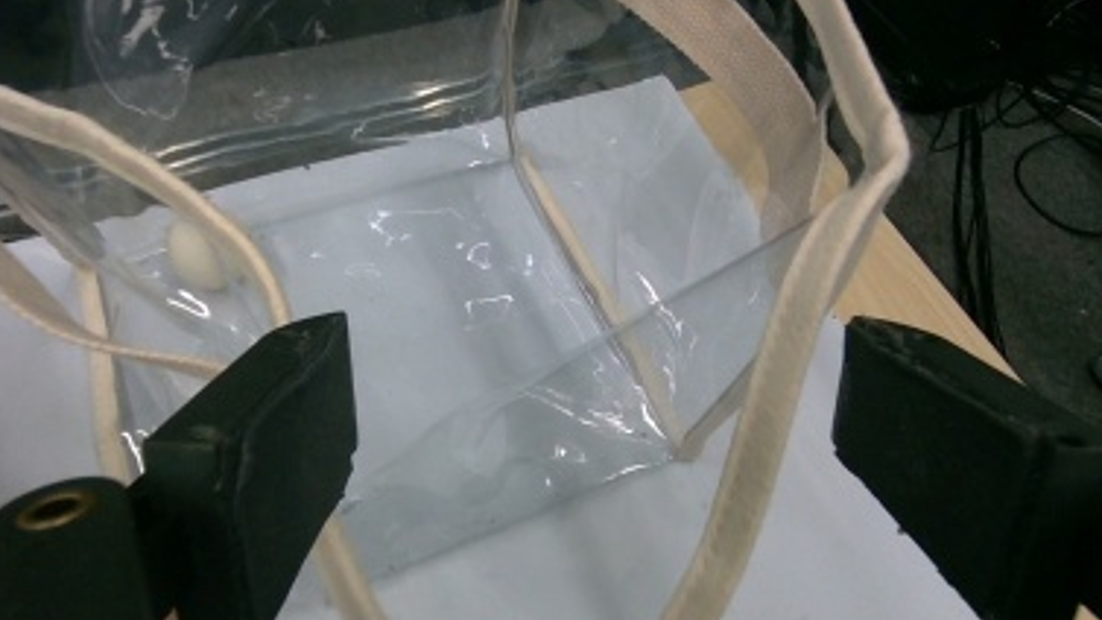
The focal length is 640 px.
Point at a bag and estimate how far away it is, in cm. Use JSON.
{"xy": [495, 203], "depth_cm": 37.3}
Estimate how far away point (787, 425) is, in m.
0.128
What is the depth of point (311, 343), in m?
0.084
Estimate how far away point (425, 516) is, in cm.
28.6
